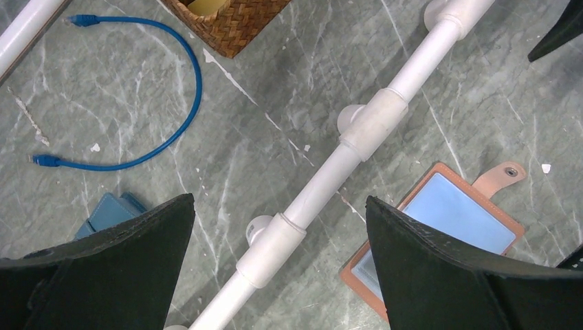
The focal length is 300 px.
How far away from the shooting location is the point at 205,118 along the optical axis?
34.8 cm

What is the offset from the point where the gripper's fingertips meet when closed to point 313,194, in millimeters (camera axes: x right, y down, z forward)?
(26, 7, 117)

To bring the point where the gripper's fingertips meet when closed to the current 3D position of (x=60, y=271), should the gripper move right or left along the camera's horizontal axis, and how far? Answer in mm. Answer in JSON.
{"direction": "left", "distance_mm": 44}

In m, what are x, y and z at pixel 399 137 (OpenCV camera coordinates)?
(0.117, -0.032, 0.319)

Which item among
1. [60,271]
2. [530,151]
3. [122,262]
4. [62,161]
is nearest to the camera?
[60,271]

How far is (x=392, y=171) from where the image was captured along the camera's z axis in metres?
0.316

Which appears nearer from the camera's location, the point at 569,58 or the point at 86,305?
the point at 86,305

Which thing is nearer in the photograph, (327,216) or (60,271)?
(60,271)

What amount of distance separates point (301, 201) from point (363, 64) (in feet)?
0.573

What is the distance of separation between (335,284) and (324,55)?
0.252 m

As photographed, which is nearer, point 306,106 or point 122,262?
point 122,262

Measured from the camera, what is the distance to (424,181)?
0.307m

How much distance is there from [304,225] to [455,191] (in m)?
0.161

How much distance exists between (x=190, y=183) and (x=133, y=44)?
0.195 m

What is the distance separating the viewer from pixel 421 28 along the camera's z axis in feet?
1.080

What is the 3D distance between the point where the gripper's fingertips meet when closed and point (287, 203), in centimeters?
17.8

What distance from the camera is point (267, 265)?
25.9cm

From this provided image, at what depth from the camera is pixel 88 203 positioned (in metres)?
0.354

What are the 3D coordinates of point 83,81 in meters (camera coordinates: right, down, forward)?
(-0.263, -0.109, 0.373)

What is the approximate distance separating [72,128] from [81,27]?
0.135 m

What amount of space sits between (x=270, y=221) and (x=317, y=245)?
0.062 m

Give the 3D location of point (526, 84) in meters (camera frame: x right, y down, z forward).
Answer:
(0.249, -0.086, 0.309)

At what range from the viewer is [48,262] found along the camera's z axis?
0.065 meters

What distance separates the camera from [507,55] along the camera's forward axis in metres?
0.315

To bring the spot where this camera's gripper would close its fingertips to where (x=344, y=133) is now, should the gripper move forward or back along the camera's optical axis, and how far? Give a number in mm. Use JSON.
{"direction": "forward", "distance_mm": 121}

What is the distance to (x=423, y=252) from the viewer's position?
8.4 cm

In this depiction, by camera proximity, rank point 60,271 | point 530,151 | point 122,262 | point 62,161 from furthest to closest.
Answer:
point 62,161 → point 530,151 → point 122,262 → point 60,271
